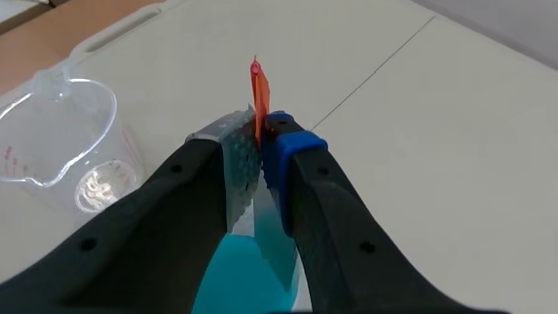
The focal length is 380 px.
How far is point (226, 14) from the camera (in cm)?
47.4
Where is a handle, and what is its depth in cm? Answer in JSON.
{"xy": [113, 31], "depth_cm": 47.1}
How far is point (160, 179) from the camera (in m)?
0.084
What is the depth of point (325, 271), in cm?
7.2
